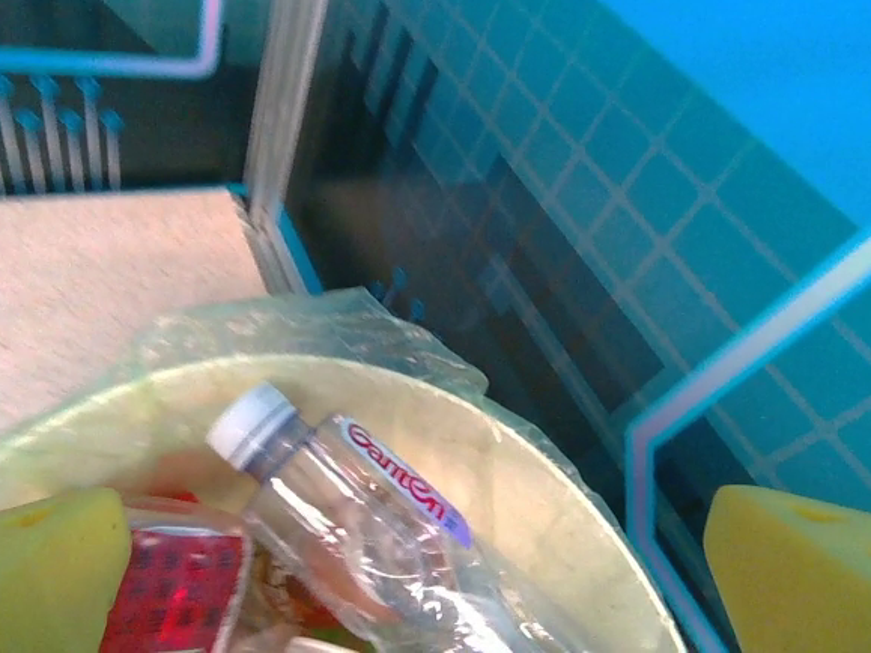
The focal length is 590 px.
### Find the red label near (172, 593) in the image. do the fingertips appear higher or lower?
The fingertips are higher in the image.

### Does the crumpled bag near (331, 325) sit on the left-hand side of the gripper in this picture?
Yes

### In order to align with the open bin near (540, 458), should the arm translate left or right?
right

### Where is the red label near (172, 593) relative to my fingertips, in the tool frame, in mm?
Using the gripper's own axes, the move from the fingertips to the red label near (172, 593) is 75mm to the left, 92mm down and 55mm forward.

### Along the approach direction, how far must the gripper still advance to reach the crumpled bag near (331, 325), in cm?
It's 13.6cm.

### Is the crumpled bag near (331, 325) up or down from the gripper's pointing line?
In the gripper's own frame, the vertical direction toward the crumpled bag near (331, 325) is down.

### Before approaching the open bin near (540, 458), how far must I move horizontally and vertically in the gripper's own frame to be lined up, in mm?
The sideways and vertical offset from the gripper's axis to the open bin near (540, 458) is 51mm to the right and 88mm down.

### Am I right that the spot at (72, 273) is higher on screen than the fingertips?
Yes.

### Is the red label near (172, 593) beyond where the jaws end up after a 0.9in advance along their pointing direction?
Yes

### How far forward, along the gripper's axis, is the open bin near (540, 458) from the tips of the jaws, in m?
The open bin near (540, 458) is 0.113m ahead.

